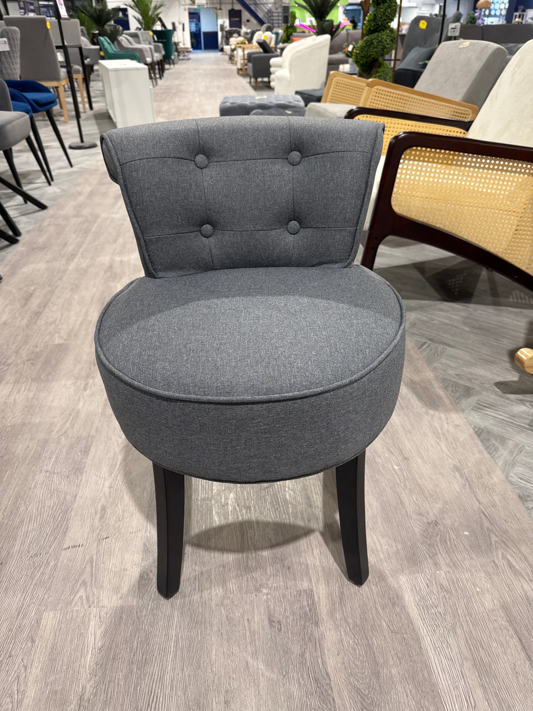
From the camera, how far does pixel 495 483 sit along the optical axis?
1.15m

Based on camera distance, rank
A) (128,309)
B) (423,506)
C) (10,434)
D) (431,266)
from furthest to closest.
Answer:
(431,266) → (10,434) → (423,506) → (128,309)

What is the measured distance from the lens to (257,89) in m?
8.77

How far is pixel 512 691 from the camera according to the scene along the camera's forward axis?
77 centimetres

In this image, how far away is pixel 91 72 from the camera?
9.80m

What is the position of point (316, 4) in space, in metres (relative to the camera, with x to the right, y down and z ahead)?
(1.03, -7.18, 9.88)

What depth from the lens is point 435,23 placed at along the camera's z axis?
23.2 feet

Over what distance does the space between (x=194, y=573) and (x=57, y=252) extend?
201 centimetres

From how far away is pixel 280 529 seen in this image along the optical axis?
1052 millimetres

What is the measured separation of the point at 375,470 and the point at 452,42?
280 cm

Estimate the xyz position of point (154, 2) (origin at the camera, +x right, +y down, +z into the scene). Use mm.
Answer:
(-4523, -14266, 19531)

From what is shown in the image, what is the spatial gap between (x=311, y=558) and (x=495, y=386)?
849 millimetres

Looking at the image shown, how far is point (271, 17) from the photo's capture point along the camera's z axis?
64.5 feet

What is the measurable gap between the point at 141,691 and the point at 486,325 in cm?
158

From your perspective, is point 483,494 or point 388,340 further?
point 483,494

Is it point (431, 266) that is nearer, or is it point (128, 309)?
point (128, 309)

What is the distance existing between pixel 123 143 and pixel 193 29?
28.2 m

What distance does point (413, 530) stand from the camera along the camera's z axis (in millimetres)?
1041

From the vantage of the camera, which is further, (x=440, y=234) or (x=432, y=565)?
(x=440, y=234)

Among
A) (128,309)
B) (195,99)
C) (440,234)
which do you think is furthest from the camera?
(195,99)

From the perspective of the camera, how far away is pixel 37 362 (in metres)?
1.61

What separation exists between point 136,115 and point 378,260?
11.6 ft

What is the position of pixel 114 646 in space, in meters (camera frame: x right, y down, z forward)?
(-0.26, 0.51, 0.84)
